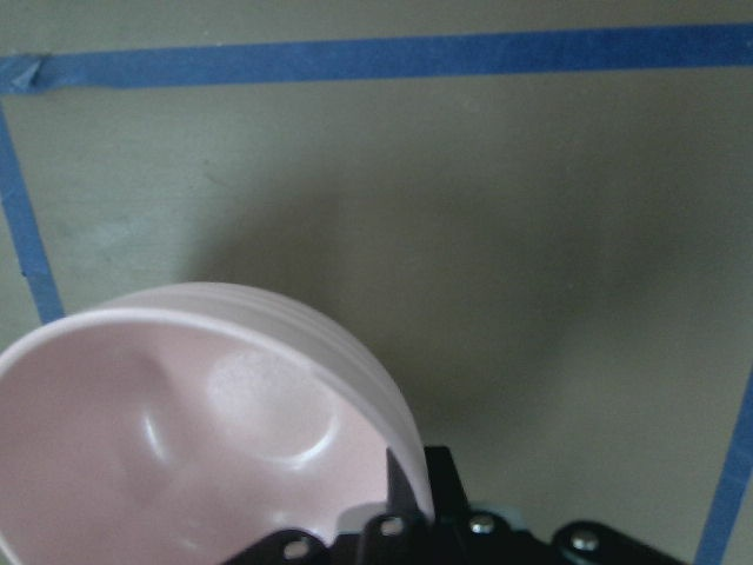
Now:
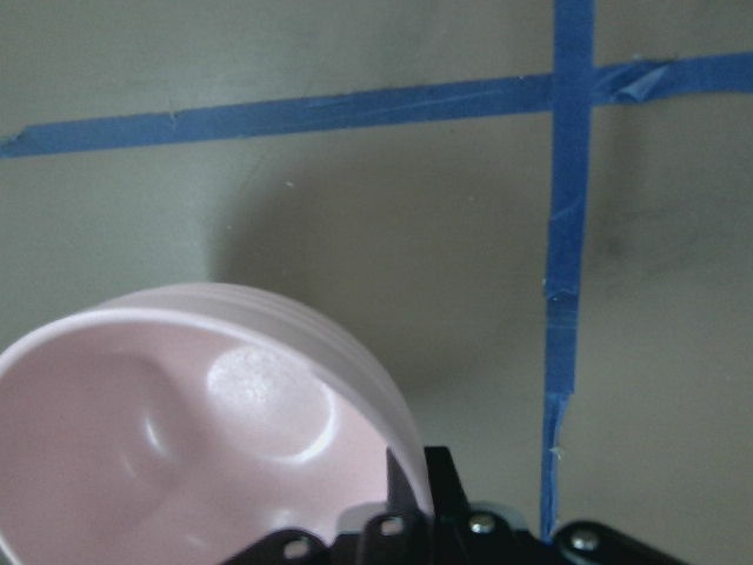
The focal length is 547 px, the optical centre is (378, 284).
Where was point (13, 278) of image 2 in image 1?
out of view
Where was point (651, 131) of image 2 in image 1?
[53, 120]
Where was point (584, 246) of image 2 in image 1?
[38, 227]
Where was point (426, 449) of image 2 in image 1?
on the gripper
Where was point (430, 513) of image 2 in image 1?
on the gripper
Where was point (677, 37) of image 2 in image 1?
[44, 35]
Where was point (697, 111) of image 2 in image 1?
[83, 103]
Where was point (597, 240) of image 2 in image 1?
[46, 222]
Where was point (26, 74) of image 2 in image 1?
out of view
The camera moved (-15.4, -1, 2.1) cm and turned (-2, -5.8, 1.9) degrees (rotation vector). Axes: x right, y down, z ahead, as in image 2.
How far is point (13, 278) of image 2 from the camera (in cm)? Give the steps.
Match in image 1: out of view, so can't triangulate
Depth ≈ 21.1 cm
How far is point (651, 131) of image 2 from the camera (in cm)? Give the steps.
Match in image 1: (53, 120)
Lens distortion: small
With the camera's turn undone = (53, 120) rotated by (2, 5.8, -1.9) degrees = (116, 118)
Parallax in x = 116 − 651 = -535 px
Pixels from centre = 116 − 378 = -262 px
Depth = (focal length × move right − pixels from centre × move ahead) / parallax = (547 × (-15.4) − (-262) × 2.1) / (-535) = (-8423.8 − (-550.2)) / (-535) = -7873.6 / (-535) = 14.7 cm
